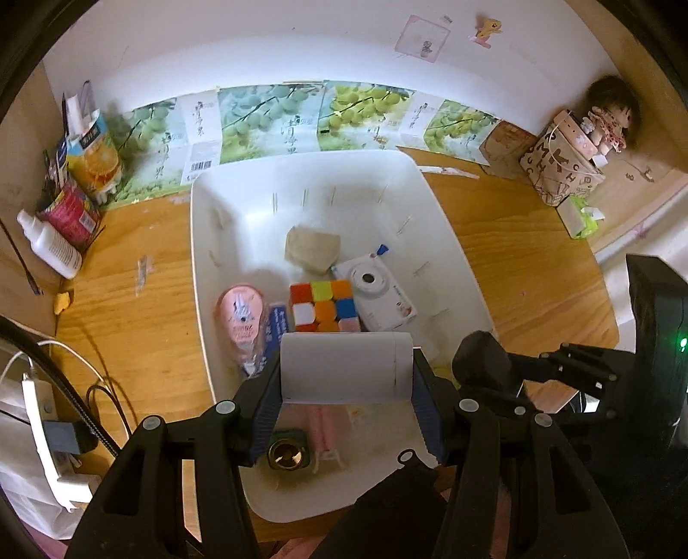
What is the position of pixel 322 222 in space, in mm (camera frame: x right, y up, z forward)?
(-28, 81, 322)

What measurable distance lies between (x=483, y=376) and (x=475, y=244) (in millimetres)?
275

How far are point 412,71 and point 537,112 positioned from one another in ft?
1.098

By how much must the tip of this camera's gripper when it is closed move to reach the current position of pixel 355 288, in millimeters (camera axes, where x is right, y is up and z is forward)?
(11, 33, 133)

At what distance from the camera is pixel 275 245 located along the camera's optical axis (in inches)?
11.69

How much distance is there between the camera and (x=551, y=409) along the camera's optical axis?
296mm

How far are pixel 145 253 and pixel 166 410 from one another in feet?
0.620

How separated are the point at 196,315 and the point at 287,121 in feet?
1.050

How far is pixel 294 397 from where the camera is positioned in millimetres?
97

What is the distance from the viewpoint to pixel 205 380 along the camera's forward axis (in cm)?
23.0

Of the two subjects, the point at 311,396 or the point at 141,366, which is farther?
the point at 141,366

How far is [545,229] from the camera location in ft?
1.469

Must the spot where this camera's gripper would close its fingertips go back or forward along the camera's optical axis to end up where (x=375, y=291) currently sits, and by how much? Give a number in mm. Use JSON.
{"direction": "forward", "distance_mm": 133}

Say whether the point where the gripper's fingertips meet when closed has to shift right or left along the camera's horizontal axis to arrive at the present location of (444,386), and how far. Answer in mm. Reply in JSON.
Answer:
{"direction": "right", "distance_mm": 35}

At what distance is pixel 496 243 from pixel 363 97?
322 millimetres

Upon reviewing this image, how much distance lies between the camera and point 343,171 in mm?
286

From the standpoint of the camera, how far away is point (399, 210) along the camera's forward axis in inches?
12.60

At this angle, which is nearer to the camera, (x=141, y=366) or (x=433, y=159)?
(x=141, y=366)

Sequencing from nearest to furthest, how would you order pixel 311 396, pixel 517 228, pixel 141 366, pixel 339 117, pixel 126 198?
pixel 311 396 < pixel 141 366 < pixel 126 198 < pixel 339 117 < pixel 517 228

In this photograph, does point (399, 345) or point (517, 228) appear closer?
point (399, 345)

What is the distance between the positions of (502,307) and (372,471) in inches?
11.18

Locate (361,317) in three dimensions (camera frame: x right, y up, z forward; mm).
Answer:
(16, -28, 249)

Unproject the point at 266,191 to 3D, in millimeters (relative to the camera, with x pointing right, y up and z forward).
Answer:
(-89, 109, 277)

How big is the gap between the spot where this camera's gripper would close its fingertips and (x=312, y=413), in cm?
12.4

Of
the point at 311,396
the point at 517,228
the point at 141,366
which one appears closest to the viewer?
the point at 311,396

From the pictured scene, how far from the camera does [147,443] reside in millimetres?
50

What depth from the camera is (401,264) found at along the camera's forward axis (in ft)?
1.057
